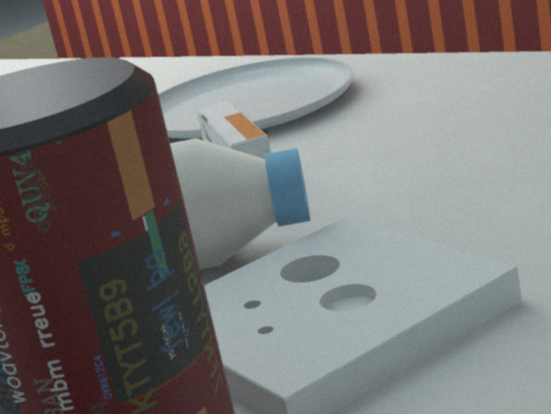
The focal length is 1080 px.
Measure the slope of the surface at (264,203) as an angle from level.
89°
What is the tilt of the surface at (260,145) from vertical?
0°
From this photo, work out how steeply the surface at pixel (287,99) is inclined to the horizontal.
0°
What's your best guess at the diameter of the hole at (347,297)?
0.019 m
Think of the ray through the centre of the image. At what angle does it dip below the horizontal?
21°
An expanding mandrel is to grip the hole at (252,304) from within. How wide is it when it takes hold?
0.006 m
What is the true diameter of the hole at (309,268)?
0.022 m
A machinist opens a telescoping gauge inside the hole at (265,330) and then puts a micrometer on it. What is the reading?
0.005 m
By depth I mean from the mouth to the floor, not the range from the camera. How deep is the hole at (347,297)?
0.005 m
